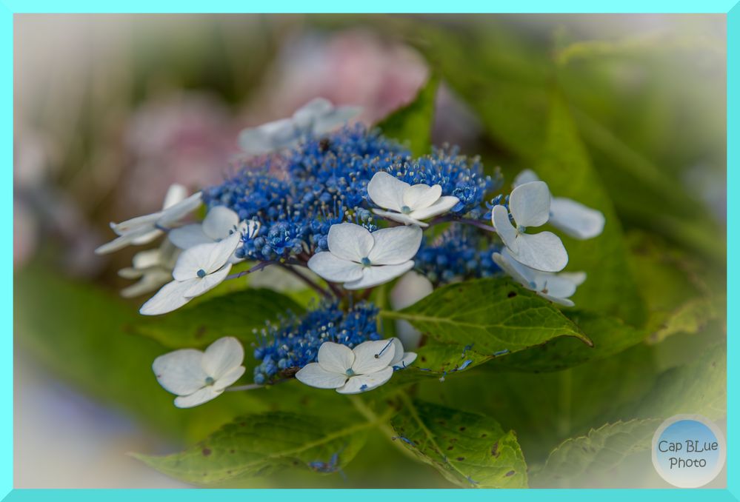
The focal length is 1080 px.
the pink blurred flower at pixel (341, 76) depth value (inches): 24
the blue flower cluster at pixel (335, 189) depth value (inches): 13
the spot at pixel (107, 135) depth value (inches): 26
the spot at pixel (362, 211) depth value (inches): 13
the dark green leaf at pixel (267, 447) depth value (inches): 13
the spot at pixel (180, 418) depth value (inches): 19
